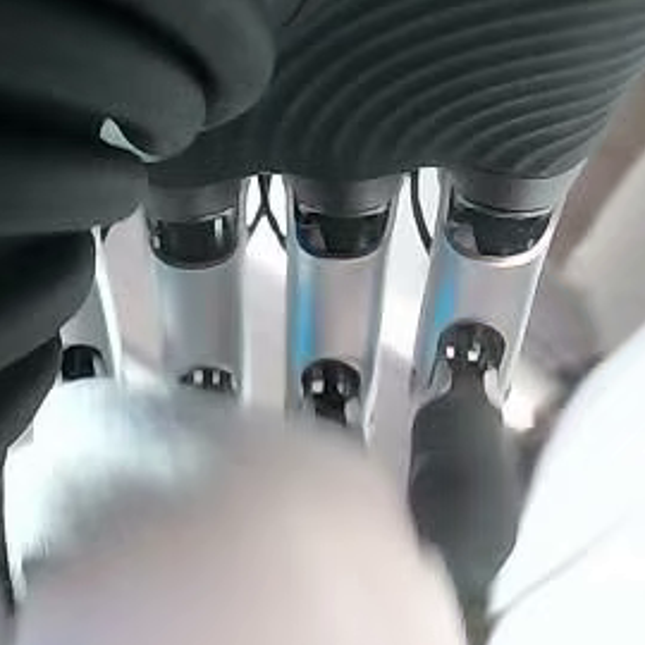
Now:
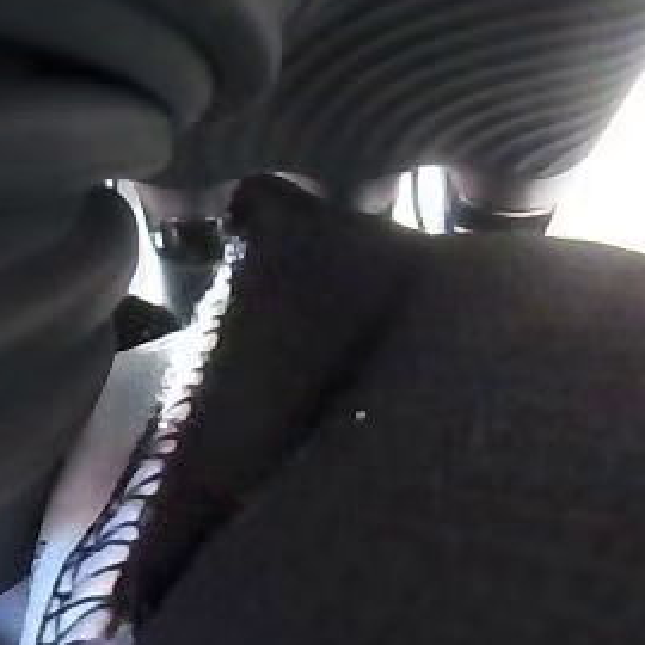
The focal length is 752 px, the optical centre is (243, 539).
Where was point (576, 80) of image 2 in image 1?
on the gripper
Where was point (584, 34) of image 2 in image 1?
on the gripper
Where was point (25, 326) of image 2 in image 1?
on the gripper
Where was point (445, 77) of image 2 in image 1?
on the gripper
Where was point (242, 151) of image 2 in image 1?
on the gripper
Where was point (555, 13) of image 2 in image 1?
on the gripper
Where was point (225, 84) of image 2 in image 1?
on the gripper
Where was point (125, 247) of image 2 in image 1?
on the gripper
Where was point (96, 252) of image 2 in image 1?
on the gripper
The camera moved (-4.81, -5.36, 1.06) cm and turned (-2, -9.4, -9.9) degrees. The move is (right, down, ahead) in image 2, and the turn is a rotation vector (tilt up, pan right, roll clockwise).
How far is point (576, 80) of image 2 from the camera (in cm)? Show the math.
Same point in image 1: it moves with the camera, so can't triangulate
Depth ≈ 8.6 cm
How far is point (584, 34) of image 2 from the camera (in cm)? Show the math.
Same point in image 1: it moves with the camera, so can't triangulate
Depth ≈ 7.8 cm
